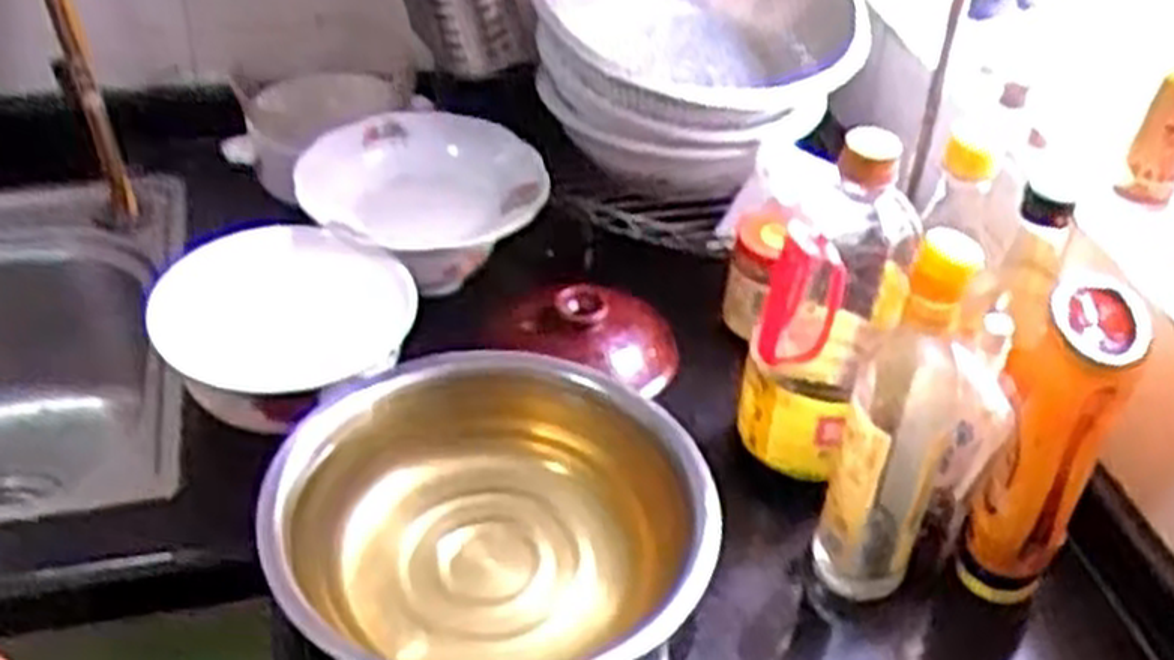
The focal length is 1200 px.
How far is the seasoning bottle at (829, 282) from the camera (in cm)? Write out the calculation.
Edge pixels: (895, 133), (770, 469)
Real span ~ 23.1 cm
Span in the image = sqrt((895 - 770)**2 + (469 - 133)**2) = 358 px
Depth = focal length * real span / span in the image = 1200 * 23.1 / 358 = 77.4 cm
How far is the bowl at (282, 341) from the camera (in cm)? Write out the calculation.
Edge pixels: (145, 321), (415, 321)
Real span ~ 19.2 cm
Span in the image = 415 - 145 = 270 px
Depth = focal length * real span / span in the image = 1200 * 19.2 / 270 = 85.3 cm
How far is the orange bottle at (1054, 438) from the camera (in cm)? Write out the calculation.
Edge pixels: (1123, 282), (978, 597)
Real span ~ 20.4 cm
Span in the image = sqrt((1123 - 978)**2 + (597 - 282)**2) = 347 px
Depth = focal length * real span / span in the image = 1200 * 20.4 / 347 = 70.5 cm
